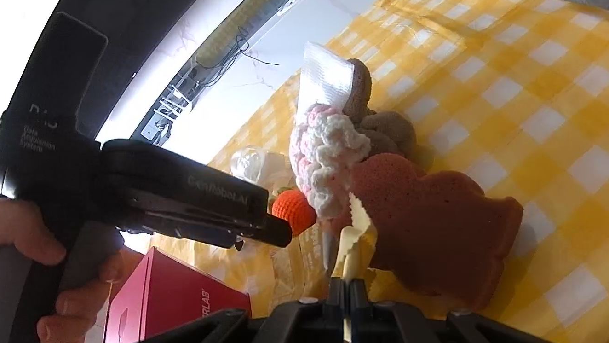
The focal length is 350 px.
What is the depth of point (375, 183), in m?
0.224
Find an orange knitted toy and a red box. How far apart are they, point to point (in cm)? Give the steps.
Orange knitted toy: pixel (290, 206), depth ≈ 31.4 cm
Red box: pixel (165, 293), depth ≈ 24.4 cm
Gap across the image ≈ 11.8 cm
Depth gap = 31.4 − 24.4 = 7.0 cm
Distance = √(gap across the image² + depth gap²) = √(11.8² + 7.0²) = 13.7 cm
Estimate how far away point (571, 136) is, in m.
0.201
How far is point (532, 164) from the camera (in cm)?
21.4
